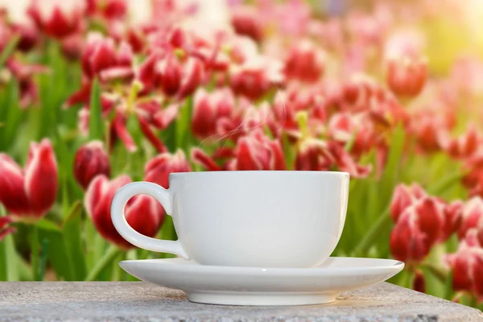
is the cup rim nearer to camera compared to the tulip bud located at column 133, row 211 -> Yes.
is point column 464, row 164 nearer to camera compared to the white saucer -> No.
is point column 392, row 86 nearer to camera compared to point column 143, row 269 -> No.
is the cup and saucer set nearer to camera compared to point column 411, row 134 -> Yes.
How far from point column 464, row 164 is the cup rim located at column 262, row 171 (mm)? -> 526 mm.
